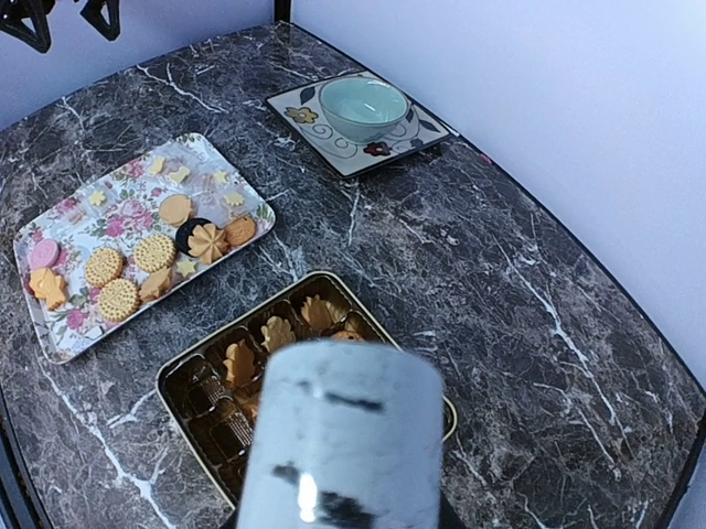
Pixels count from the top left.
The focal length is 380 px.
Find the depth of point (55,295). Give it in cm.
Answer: 32.7
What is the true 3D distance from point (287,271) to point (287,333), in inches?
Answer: 3.5
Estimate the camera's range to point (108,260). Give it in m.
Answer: 0.357
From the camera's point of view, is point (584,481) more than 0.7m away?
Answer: no
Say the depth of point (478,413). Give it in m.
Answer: 0.333
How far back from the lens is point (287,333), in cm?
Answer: 32.5
